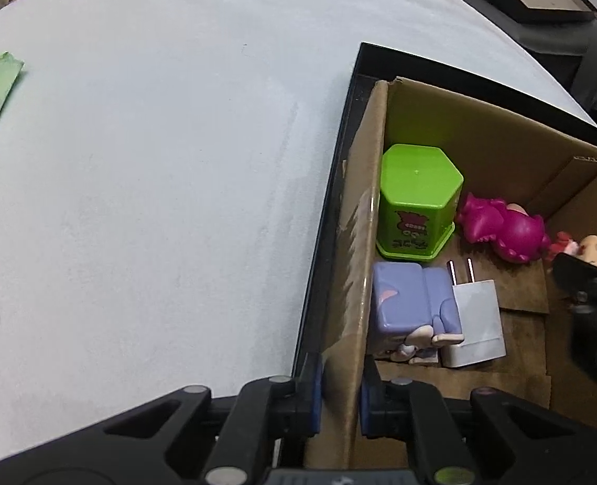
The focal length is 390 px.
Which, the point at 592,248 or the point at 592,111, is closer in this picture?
the point at 592,248

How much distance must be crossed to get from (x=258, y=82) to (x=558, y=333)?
28.0 centimetres

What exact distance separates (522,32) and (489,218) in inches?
17.16

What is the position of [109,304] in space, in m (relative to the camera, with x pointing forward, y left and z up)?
(0.201, 0.108, -0.033)

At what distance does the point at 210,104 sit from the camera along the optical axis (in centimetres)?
27.6

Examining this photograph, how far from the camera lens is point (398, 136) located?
0.20 metres

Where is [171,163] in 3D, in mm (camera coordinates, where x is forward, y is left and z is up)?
(248, 86, 53)

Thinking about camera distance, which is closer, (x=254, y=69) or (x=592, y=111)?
(x=254, y=69)

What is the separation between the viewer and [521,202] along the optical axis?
216 mm

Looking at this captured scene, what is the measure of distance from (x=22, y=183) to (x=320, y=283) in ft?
0.75

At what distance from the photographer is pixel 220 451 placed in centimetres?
6.6

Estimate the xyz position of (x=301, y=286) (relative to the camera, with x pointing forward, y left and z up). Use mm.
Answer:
(216, -2, -24)

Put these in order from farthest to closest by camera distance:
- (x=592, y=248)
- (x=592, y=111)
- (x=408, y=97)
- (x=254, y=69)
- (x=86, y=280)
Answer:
(x=592, y=111) → (x=254, y=69) → (x=86, y=280) → (x=408, y=97) → (x=592, y=248)

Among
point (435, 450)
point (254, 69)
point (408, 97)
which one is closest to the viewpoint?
point (435, 450)

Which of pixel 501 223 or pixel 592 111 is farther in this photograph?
pixel 592 111

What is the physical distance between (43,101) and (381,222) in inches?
11.90

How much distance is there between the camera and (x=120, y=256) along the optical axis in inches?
8.44

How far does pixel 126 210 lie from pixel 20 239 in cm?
8.2

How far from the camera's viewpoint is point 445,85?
293 millimetres

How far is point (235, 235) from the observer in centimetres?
22.7

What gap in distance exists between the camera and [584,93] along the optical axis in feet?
1.67

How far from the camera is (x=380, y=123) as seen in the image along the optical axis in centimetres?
15.6

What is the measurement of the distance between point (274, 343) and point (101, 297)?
0.10 metres
